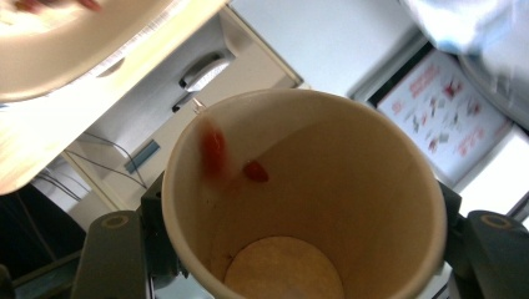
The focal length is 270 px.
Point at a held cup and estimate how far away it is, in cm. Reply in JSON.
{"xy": [349, 187], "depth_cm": 10.8}
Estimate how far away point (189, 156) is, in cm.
8.1
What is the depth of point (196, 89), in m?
1.927
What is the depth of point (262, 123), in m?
0.103
